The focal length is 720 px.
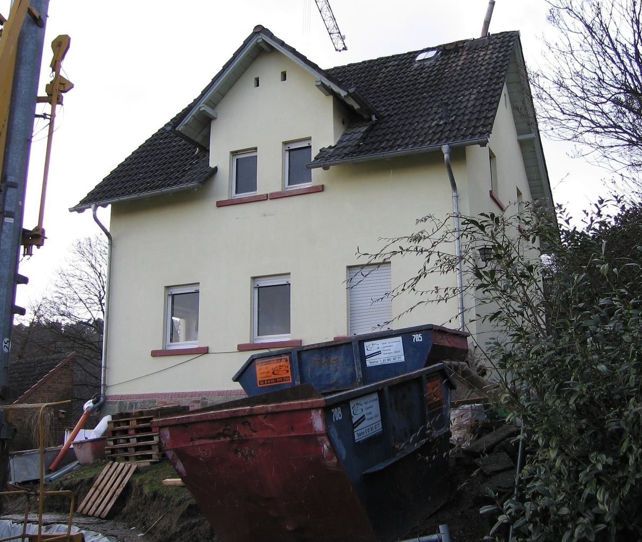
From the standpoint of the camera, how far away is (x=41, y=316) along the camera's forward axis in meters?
35.2

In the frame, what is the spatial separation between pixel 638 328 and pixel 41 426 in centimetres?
442

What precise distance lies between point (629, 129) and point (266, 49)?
292 inches

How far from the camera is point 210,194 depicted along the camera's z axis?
580 inches

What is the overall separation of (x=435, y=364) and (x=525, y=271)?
4252mm

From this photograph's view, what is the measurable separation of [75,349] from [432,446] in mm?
30362

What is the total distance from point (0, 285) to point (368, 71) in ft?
42.0

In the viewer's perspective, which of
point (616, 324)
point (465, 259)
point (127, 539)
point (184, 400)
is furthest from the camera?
point (184, 400)

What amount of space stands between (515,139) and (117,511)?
41.8ft

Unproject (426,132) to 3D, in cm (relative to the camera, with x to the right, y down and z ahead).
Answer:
(187, -247, 1286)

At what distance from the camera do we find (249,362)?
407 inches

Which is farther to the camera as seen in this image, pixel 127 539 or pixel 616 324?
pixel 127 539

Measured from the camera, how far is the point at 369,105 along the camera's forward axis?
1400 cm

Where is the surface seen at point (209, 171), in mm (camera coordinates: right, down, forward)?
(-2260, -2013, 14615)

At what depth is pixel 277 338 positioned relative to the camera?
13485 millimetres

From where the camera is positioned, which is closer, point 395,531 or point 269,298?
point 395,531

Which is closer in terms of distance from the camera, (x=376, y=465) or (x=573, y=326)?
(x=573, y=326)

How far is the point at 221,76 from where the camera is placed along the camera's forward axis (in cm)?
1471

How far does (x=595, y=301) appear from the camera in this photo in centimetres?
510

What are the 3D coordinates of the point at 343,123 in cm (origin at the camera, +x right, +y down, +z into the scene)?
(45, -295, 1442)

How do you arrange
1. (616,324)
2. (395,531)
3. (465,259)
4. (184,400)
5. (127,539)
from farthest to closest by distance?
(184,400)
(127,539)
(395,531)
(465,259)
(616,324)

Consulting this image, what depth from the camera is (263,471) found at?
6.44 metres

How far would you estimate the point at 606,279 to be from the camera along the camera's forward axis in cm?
465
